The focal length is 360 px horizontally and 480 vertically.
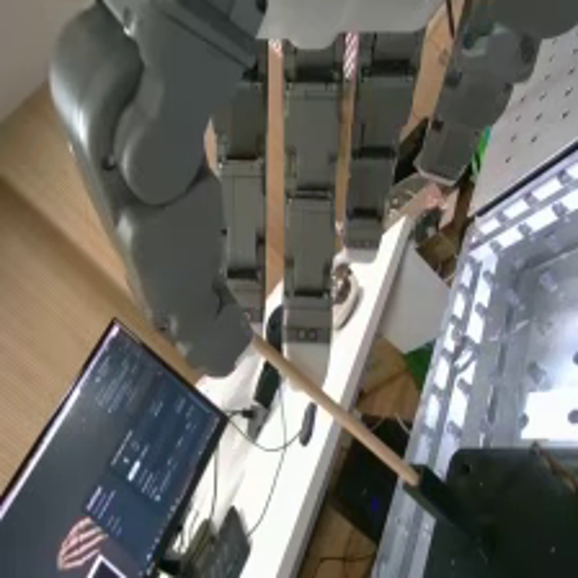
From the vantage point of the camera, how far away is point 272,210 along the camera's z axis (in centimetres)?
312.7

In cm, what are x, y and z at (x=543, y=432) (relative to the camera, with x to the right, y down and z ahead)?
(12.7, 5.6, 17.8)

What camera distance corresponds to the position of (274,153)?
128.07 inches

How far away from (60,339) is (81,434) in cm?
189.1

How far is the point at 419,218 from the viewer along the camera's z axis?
2.081 meters

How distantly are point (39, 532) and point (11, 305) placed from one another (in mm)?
2032

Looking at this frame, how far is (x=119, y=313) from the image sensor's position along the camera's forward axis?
246.4 centimetres

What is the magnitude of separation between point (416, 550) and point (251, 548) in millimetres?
433

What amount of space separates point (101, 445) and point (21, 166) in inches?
90.77

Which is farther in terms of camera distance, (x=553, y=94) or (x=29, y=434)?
(x=29, y=434)

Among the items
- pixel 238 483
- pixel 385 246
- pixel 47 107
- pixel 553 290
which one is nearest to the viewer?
pixel 553 290

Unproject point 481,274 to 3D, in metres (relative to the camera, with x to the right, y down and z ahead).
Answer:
(0.154, -0.008, 0.288)

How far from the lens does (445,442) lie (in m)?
0.237

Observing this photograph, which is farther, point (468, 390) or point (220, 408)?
point (220, 408)

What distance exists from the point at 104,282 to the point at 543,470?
106.67 inches

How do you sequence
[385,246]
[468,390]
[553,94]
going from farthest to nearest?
[385,246]
[553,94]
[468,390]

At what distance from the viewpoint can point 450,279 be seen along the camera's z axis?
1961mm

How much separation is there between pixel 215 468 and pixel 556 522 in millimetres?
938

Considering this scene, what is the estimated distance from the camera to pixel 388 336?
0.678 metres

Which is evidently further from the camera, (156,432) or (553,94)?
(156,432)

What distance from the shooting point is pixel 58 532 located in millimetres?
720

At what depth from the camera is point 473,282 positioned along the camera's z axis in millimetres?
290

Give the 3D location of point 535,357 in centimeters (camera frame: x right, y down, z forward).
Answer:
(14.2, 3.1, 20.5)
